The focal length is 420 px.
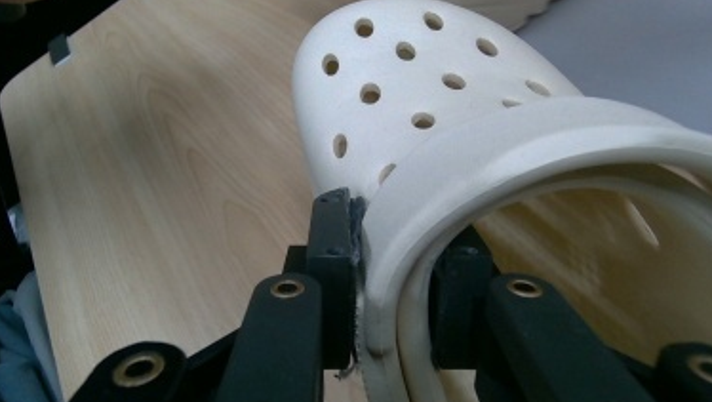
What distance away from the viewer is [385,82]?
0.115 metres

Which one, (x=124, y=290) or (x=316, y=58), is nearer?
(x=316, y=58)

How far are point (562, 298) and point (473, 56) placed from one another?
0.249 ft

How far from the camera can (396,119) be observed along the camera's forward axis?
0.100m

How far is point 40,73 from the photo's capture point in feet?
1.294

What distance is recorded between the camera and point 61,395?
8.59 inches

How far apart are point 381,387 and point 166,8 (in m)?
0.412

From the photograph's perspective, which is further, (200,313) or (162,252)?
(162,252)

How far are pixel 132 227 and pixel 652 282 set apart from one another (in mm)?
263

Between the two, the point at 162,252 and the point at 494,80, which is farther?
the point at 162,252

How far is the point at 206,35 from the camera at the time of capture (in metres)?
0.339

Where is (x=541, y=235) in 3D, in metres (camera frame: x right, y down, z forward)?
(0.051, 0.009, 0.116)

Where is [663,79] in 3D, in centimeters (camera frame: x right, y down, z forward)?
(14.1, -5.6, 19.1)

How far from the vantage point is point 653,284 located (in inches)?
3.95

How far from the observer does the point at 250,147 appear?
0.854ft

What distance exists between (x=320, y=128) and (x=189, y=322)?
0.145 m

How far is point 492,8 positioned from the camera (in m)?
0.209

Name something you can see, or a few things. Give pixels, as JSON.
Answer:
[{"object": "heel strap", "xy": [534, 136]}]
